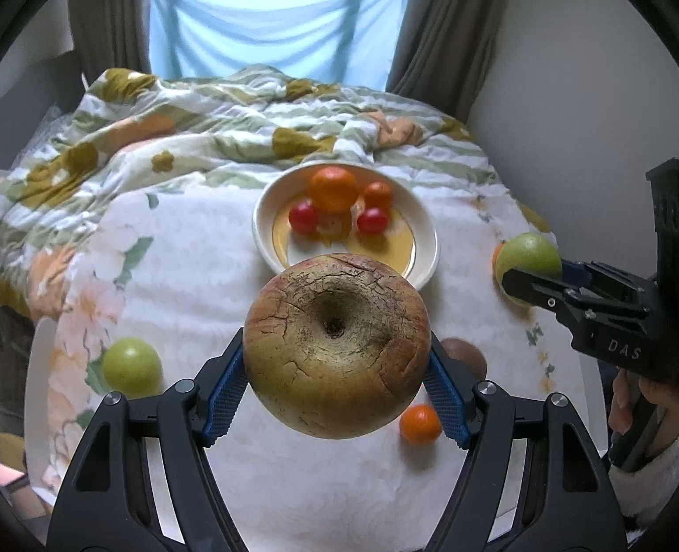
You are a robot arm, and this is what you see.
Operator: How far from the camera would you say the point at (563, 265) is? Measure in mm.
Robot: 155 mm.
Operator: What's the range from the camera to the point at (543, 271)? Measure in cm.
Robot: 14.4 cm.
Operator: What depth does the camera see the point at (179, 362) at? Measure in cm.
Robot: 20.1 cm.
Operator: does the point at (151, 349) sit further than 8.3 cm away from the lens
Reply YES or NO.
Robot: YES.
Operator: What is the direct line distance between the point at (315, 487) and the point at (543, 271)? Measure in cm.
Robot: 23.1 cm.
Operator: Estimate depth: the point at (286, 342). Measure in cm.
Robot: 7.9 cm.
